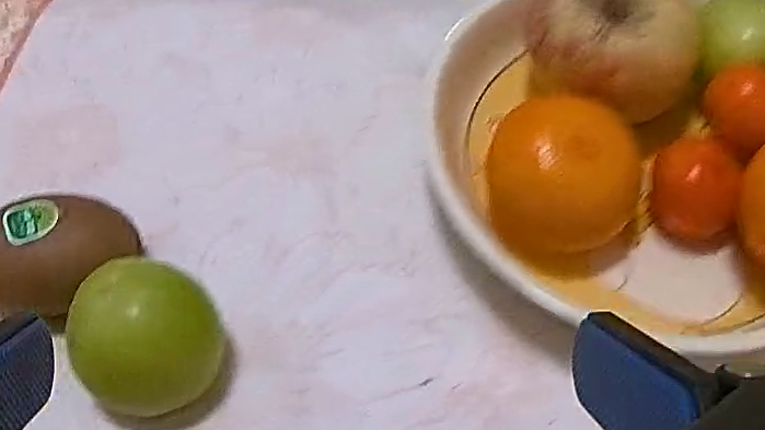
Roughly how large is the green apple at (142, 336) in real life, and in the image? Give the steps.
Real size ≈ 5.4 cm
Edges: (90, 273), (195, 399)
Apparent size = √((195 - 90)² + (399 - 273)²) = 164 px
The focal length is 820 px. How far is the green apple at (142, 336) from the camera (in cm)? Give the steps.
Depth = focal length × real size / apparent size = 820 × 5.4 / 164 = 27.0 cm
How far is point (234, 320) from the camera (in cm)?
29.7
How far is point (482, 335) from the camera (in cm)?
28.4
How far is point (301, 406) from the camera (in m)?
0.27
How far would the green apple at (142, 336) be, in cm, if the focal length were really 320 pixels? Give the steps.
Depth = focal length × real size / apparent size = 320 × 5.4 / 164 = 10.5 cm
